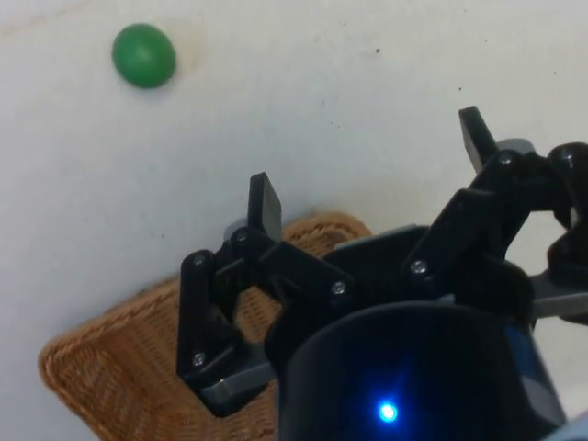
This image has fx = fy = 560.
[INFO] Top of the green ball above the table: 40 millimeters
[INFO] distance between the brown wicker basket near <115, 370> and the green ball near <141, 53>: 293 millimeters
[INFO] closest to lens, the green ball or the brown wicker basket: the green ball
